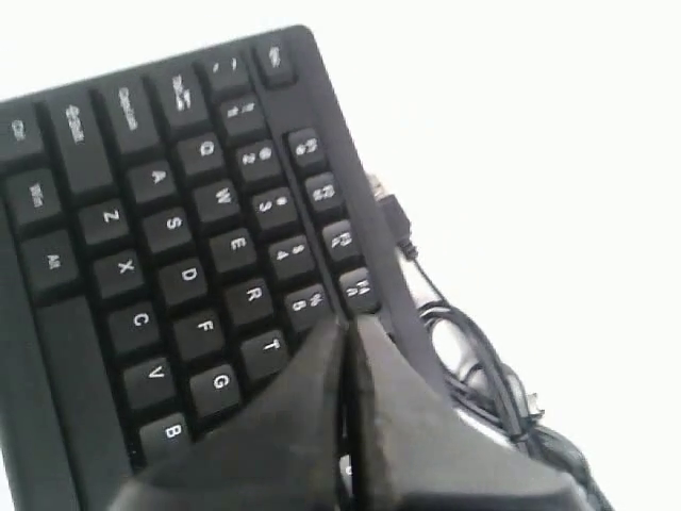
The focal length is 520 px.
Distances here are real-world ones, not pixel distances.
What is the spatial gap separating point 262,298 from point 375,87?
11.3 centimetres

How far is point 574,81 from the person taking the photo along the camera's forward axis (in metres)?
0.254

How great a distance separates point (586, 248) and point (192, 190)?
171 millimetres

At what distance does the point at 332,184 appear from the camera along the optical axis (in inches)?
7.81

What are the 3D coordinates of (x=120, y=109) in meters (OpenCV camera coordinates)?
(-0.080, -0.046, 0.193)

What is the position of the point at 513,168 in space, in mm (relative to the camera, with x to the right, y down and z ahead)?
(79, -30, 240)

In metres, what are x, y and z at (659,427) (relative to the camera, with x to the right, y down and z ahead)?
(0.134, 0.081, 0.222)

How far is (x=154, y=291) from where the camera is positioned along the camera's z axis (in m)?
0.182

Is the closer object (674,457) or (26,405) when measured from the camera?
(26,405)

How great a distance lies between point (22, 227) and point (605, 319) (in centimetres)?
23.1

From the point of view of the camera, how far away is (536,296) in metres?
0.227

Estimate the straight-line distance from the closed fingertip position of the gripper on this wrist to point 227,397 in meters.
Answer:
0.071

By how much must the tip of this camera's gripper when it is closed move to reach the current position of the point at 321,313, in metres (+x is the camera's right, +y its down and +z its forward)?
(-0.008, -0.006, 0.066)

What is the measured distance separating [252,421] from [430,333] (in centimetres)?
14.5

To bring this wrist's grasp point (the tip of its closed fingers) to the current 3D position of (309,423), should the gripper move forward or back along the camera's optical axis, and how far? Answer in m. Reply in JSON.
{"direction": "back", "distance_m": 0.049}

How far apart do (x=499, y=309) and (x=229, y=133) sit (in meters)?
0.132

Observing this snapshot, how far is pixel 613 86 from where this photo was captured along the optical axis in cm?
25.6

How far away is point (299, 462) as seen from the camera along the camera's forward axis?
0.194 feet

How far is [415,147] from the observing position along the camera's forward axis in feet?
0.774

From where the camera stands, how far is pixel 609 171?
9.66 inches

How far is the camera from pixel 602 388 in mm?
221

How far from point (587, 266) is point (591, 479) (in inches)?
3.40

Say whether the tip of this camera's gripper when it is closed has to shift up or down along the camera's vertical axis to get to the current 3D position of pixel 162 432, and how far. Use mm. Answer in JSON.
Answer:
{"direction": "down", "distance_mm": 30}

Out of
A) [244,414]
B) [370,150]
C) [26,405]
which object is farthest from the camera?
[370,150]

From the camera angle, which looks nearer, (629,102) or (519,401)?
(519,401)

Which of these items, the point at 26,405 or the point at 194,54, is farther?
the point at 194,54

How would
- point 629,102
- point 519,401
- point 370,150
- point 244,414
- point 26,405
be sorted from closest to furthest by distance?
point 244,414, point 26,405, point 519,401, point 370,150, point 629,102
